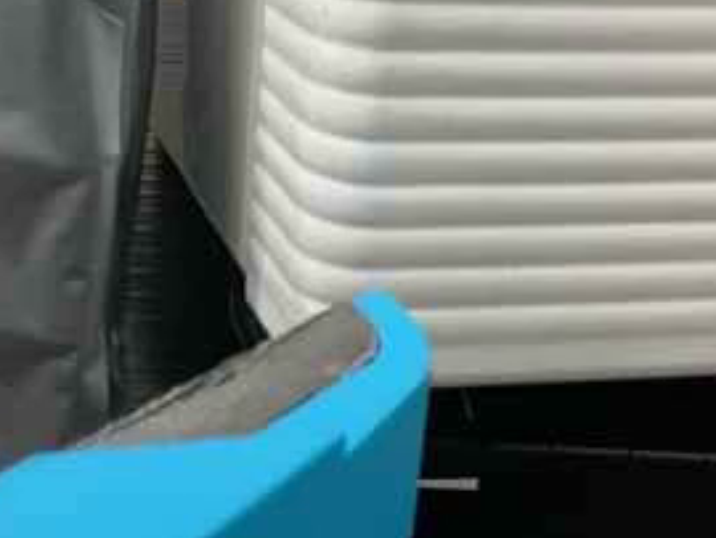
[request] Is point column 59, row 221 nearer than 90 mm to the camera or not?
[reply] No.
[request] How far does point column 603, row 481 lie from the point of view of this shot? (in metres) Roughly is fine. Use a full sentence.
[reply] The estimated depth of point column 603, row 481 from the camera is 0.28 m.
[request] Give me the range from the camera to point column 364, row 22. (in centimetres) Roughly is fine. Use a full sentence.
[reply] The range from the camera to point column 364, row 22 is 18 cm.
